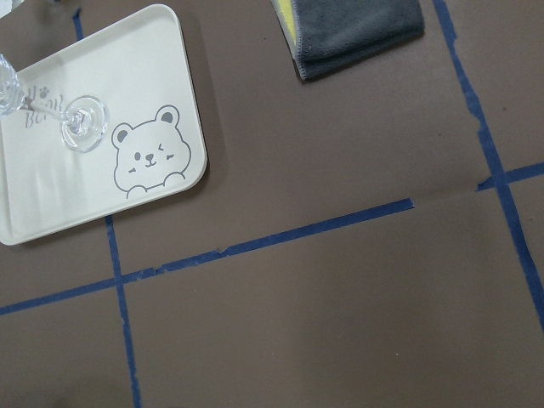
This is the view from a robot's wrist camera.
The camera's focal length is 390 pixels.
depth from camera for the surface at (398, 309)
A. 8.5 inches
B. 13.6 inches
B
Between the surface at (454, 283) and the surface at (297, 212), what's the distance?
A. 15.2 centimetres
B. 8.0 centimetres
A
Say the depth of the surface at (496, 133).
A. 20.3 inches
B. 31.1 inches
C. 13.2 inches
C
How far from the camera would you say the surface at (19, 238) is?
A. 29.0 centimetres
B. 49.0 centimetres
B
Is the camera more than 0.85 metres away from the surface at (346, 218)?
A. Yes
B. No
B
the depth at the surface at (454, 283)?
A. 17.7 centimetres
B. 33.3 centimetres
B
